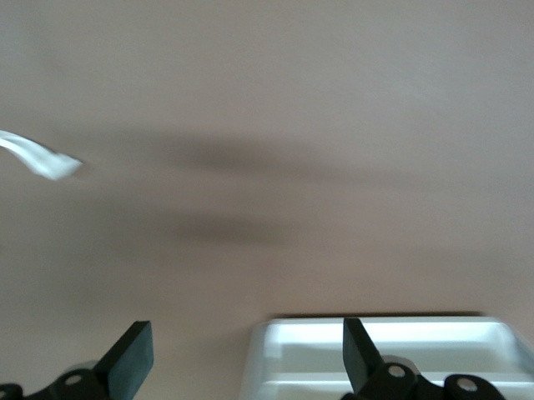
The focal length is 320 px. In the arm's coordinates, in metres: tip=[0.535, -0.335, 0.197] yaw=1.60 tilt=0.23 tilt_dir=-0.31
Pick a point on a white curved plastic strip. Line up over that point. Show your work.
White curved plastic strip: at (45, 162)
Spot straight below the gripper: (274, 204)
Error right in the image ≈ -0.249 m
Error up in the image ≈ 0.050 m
Image right, in the arm's axes = (cos(yaw), sin(yaw)) = (cos(1.60), sin(1.60)) = (-0.029, 1.000)
Image up, in the arm's axes = (-sin(yaw), cos(yaw)) = (-1.000, -0.029)
Move = error right × image right + error up × image up = -0.249 × (-0.029, 1.000) + 0.050 × (-1.000, -0.029) = (-0.043, -0.250) m
New position = tip + move = (0.535, -0.335) + (-0.043, -0.250) = (0.492, -0.585) m
Length of the move = √((-0.043)² + (-0.250)²) = 0.254 m
Lined up before moving (within 0.02 m)? 0.254 ≥ 0.02, so no
